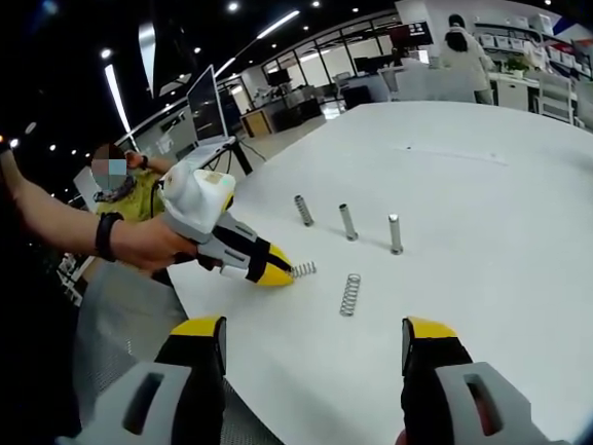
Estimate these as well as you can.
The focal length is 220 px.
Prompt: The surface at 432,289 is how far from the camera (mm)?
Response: Around 203 millimetres.

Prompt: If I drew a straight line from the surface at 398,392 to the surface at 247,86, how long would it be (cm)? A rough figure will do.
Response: They're about 671 centimetres apart.

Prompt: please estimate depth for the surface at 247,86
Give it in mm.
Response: Estimated at 5271 millimetres.

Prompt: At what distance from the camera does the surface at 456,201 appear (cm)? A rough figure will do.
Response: Roughly 28 centimetres from the viewpoint.

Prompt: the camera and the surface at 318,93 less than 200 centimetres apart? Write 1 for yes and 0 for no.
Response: 0

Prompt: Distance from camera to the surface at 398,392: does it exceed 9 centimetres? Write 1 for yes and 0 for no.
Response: 1

